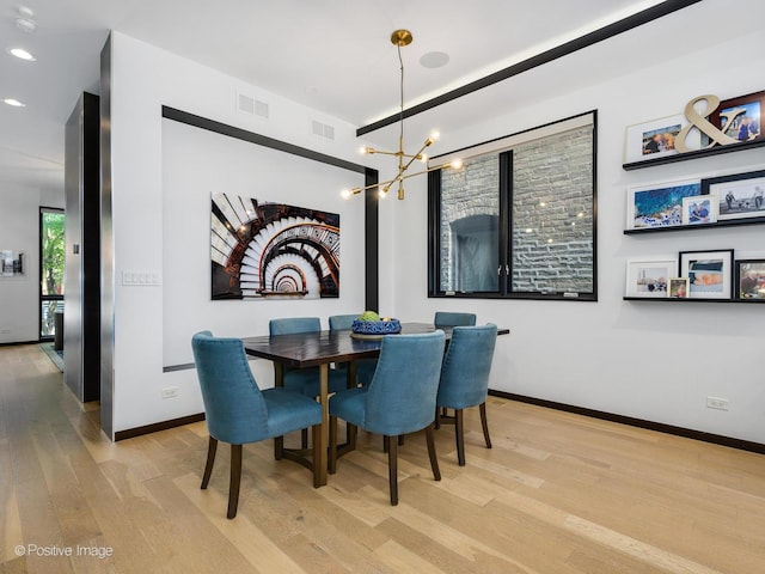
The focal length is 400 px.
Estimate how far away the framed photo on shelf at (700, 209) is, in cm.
300.6
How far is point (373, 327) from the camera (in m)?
2.92
